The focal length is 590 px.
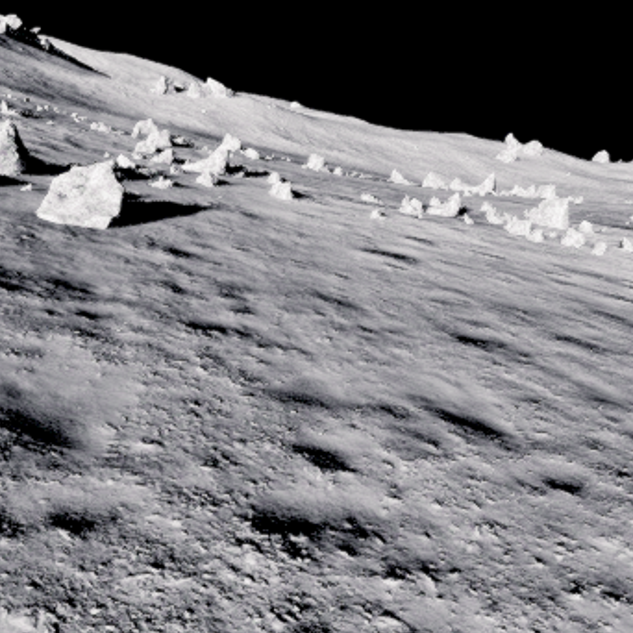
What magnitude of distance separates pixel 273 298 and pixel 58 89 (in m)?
74.1

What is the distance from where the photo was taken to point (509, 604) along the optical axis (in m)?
3.71

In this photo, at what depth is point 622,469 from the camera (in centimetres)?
580

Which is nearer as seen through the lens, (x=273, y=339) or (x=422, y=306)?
(x=273, y=339)

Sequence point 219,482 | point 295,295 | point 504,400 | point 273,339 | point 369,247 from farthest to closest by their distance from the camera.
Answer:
point 369,247, point 295,295, point 273,339, point 504,400, point 219,482

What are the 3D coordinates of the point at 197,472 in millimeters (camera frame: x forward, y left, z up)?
(4693, 914, -1236)

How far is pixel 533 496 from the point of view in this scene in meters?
5.04

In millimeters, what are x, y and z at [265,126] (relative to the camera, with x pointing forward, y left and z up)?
(82615, 6403, 25367)

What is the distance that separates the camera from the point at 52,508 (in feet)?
13.4

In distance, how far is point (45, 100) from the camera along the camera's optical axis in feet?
178

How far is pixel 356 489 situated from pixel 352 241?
11.7 metres

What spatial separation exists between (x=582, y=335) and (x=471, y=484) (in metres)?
6.45

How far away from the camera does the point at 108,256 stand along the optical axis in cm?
1053

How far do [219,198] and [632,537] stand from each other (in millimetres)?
16712

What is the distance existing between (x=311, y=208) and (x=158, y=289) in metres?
12.3

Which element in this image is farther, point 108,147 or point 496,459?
point 108,147

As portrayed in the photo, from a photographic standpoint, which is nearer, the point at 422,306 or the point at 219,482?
the point at 219,482

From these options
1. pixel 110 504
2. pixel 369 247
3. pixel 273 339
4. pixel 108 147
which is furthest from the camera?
pixel 108 147

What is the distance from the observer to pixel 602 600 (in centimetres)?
385

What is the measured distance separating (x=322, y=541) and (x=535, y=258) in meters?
15.1

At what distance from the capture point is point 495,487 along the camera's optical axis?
16.7 feet

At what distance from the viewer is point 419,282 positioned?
12.6 metres

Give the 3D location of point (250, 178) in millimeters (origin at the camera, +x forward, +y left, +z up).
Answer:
(27610, 2818, 6157)
